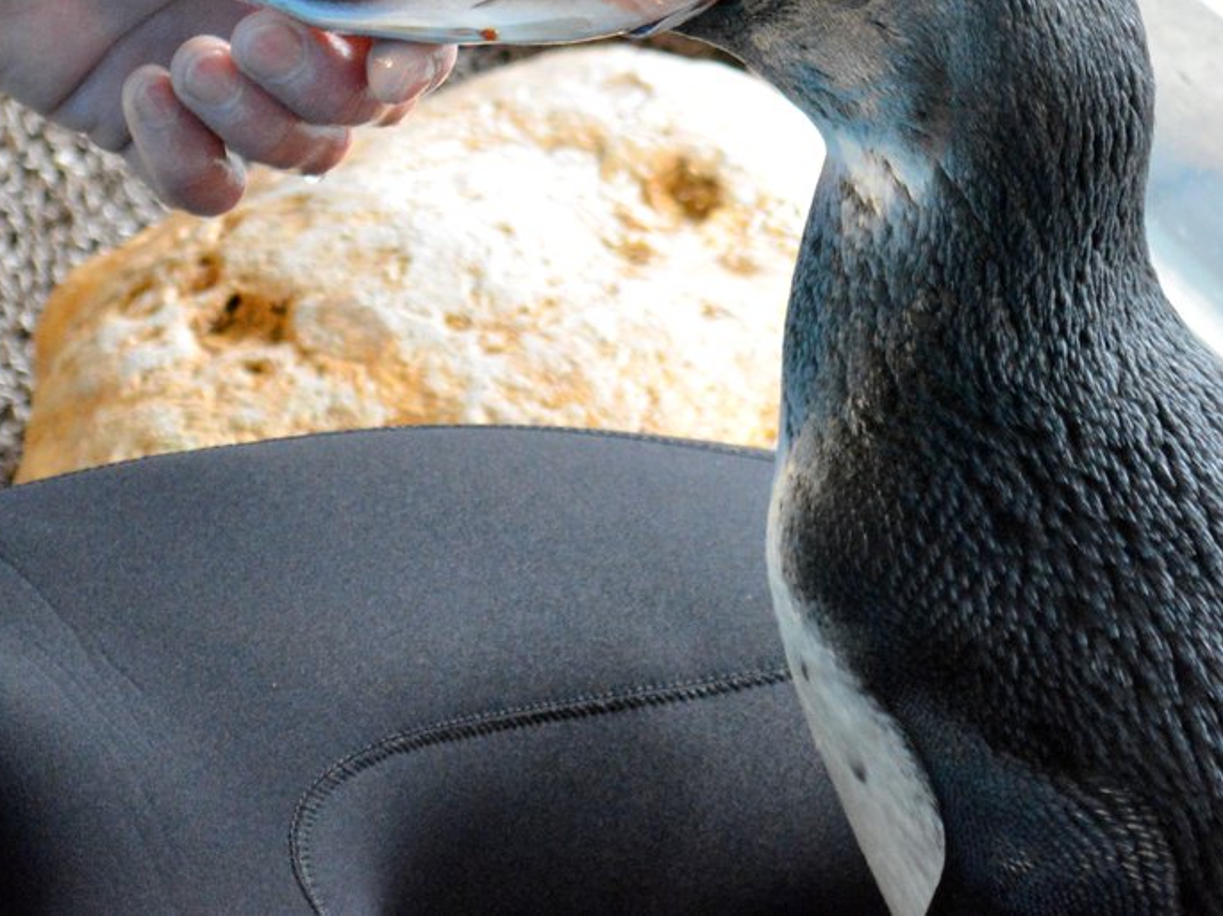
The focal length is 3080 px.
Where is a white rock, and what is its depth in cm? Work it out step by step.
Pixel: (457, 277)
Endpoints: (40, 374), (804, 193)
Span in the image = √((804 - 40)² + (374 - 193)²) = 785 px
Actual span ≈ 24.3 cm
Depth = focal length × actual span / span in the image = 3080 × 24.3 / 785 = 95.3 cm
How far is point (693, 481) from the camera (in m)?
0.78
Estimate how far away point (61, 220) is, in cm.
118.3
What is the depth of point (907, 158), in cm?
67.0
